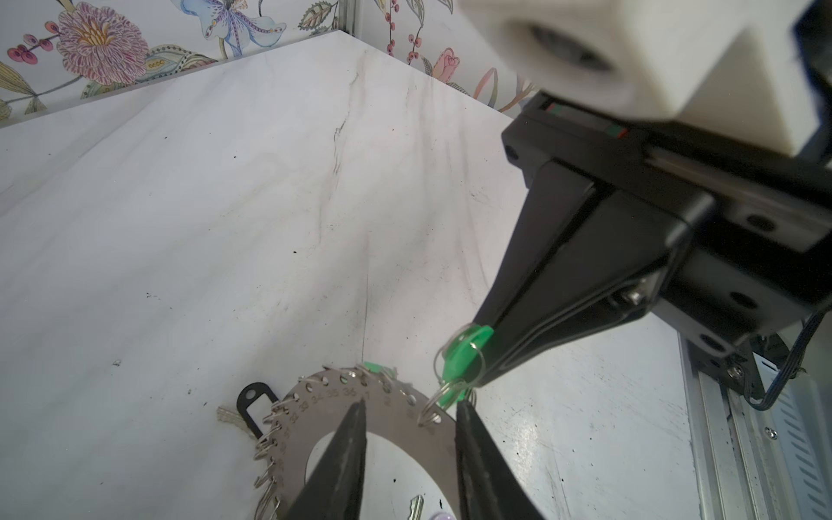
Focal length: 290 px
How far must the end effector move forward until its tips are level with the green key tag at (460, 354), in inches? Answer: 0.5 inches or so.
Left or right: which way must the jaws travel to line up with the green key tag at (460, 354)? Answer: Right, as far as I can tell.
